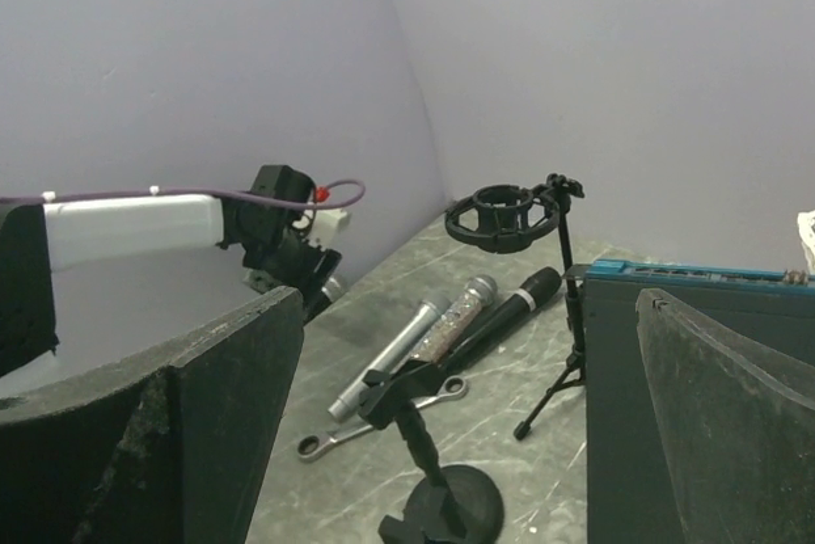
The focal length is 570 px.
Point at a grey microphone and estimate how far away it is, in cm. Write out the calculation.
Location: (434, 304)
Opposite edges: (336, 418), (443, 296)
Span in pixels = sqrt((443 - 336)**2 + (418 - 296)**2) = 162 px
True span ~ 22.4 cm
Distance = focal length * true span / span in pixels = 570 * 22.4 / 162 = 78.8 cm
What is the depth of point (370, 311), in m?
0.928
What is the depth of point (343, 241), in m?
1.009
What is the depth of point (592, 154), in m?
0.870
